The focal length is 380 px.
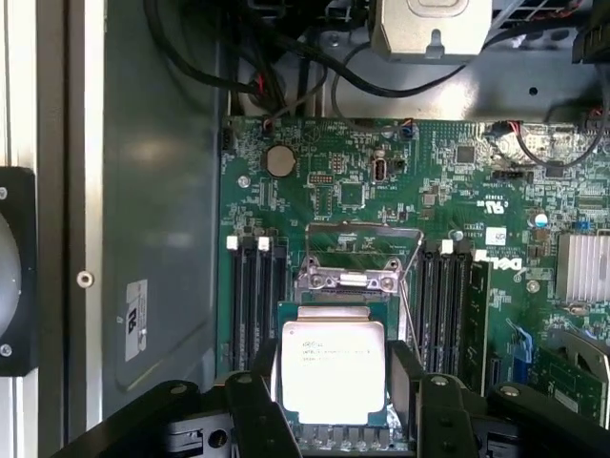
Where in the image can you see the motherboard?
(381, 180)

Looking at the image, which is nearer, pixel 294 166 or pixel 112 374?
pixel 112 374

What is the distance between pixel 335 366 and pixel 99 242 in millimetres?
89

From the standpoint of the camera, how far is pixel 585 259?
23.7 cm

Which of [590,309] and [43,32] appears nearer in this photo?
[43,32]

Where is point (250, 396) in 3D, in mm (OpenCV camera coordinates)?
(-14, 41, 93)

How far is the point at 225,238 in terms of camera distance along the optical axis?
25.9 centimetres

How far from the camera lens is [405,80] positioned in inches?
10.16

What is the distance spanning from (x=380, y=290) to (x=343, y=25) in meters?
0.177

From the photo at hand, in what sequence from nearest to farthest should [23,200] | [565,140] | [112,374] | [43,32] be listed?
[43,32] → [112,374] → [565,140] → [23,200]

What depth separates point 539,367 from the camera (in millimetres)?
230

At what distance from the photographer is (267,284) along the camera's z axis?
0.255 metres

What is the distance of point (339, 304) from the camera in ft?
0.490

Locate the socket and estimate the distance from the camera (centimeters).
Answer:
(351, 279), 24.8 centimeters

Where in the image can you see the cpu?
(335, 363)

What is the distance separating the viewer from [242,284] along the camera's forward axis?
25.7 centimetres

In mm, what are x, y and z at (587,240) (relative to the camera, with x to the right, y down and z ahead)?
(181, 5, 237)

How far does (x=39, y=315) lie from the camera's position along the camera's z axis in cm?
10.7

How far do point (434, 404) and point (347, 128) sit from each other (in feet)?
0.643

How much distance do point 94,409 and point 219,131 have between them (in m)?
0.187
